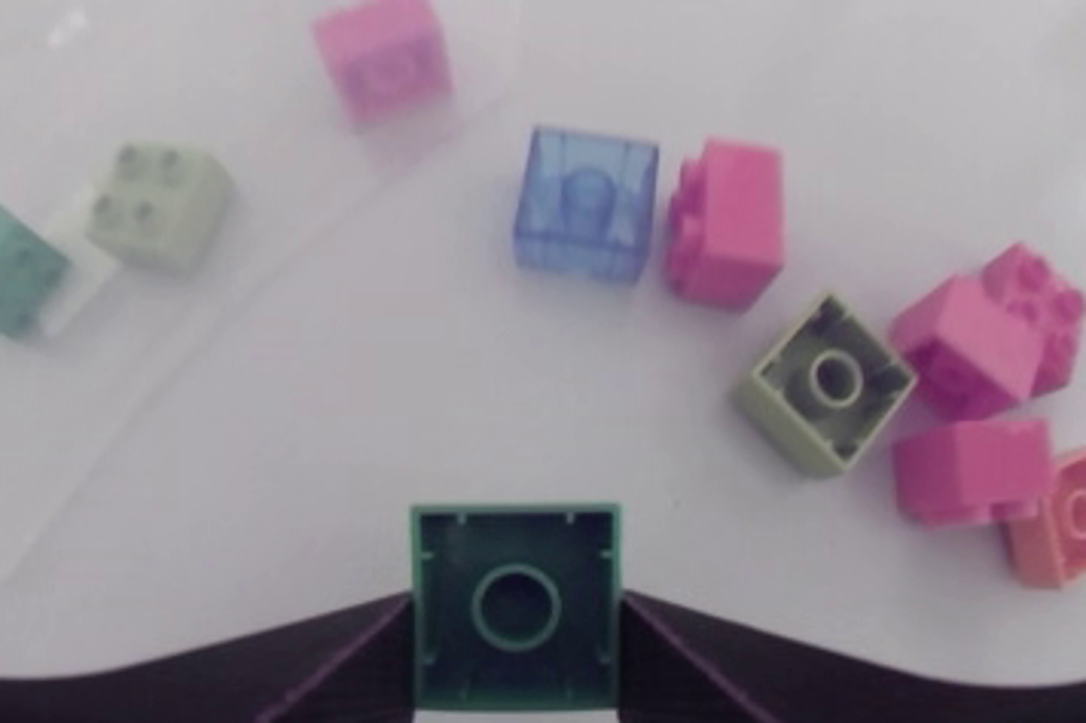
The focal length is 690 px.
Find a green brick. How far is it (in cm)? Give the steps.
Position in the image: (514, 562)
Endpoints: (515, 507), (515, 709)
Apparent size = 709 - 507 = 202 px
Physical size ~ 3.2 cm
Distance from the camera = focal length * physical size / apparent size = 690 * 3.2 / 202 = 10.9 cm
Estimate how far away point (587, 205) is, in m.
0.155
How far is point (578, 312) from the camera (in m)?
0.172
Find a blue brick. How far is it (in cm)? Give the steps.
Position in the image: (593, 172)
Endpoints: (521, 196), (651, 215)
Apparent size = sqrt((651 - 521)**2 + (215 - 196)**2) = 131 px
Physical size ~ 3.1 cm
Distance from the camera = focal length * physical size / apparent size = 690 * 3.1 / 131 = 16.3 cm
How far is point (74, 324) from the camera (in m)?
0.178
